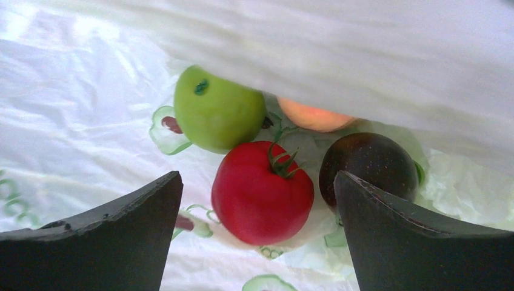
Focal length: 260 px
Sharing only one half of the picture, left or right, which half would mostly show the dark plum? Right
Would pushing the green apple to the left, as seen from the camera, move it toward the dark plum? No
